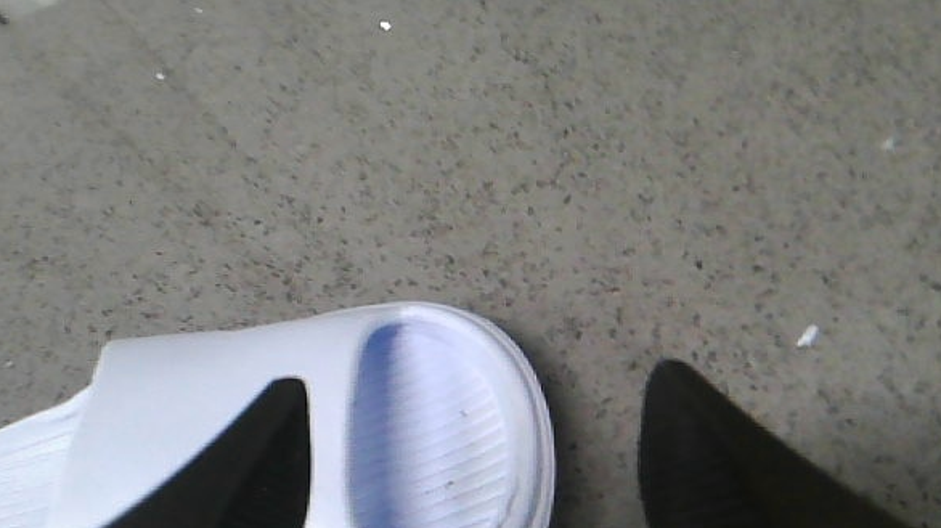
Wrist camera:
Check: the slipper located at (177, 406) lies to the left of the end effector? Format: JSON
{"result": true}

